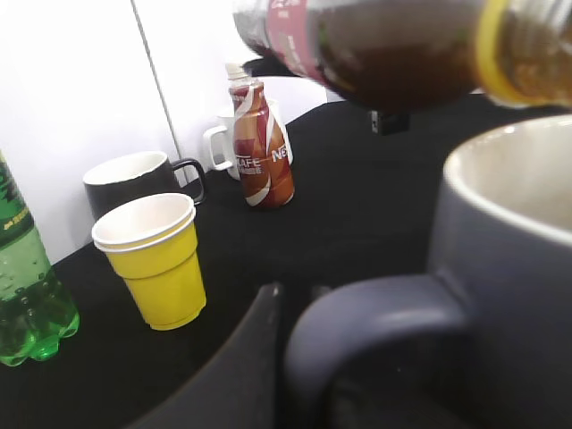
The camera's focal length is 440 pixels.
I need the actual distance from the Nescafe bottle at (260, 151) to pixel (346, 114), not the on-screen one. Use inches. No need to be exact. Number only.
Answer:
13
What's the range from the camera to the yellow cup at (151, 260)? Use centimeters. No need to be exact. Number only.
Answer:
30
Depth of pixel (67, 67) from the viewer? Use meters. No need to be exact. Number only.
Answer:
0.46
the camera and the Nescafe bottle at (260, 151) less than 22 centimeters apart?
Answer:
No
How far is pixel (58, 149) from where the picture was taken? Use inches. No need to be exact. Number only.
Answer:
18
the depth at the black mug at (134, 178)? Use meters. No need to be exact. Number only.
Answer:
0.40
